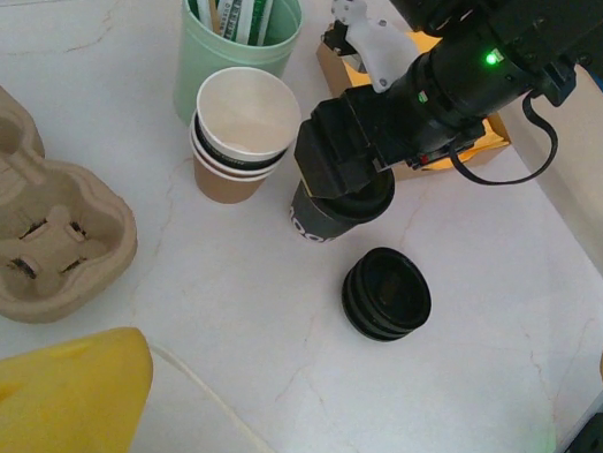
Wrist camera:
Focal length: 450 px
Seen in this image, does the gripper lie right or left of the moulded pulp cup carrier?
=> Right
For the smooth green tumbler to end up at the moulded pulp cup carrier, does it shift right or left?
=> Left
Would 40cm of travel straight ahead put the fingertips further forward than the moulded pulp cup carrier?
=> Yes
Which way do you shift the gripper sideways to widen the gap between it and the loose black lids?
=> Left
